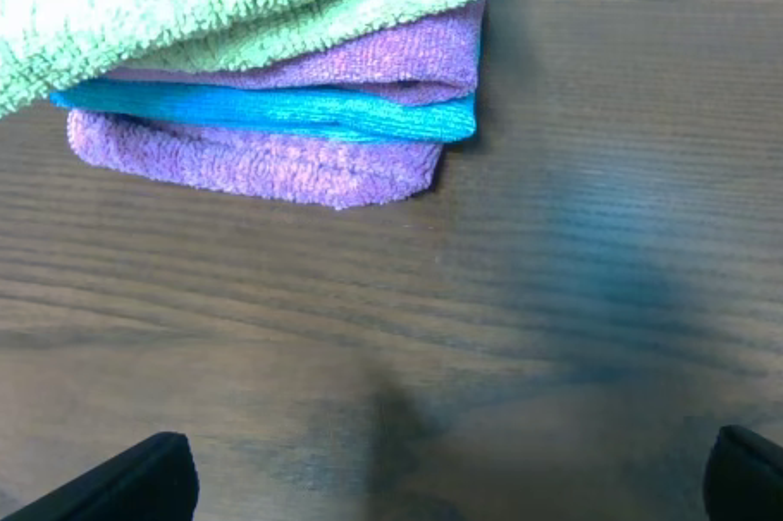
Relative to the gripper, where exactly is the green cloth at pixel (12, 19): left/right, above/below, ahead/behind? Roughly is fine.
10 cm left; 7 cm up; 8 cm forward.
